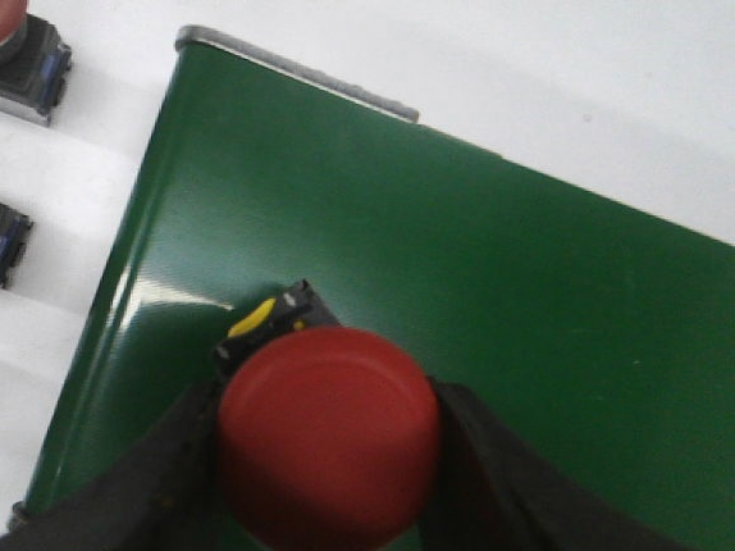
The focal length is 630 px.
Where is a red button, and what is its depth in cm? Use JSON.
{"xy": [329, 422], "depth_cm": 10.5}
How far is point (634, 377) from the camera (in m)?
0.218
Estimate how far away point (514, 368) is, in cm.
20.9
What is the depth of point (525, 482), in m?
0.085
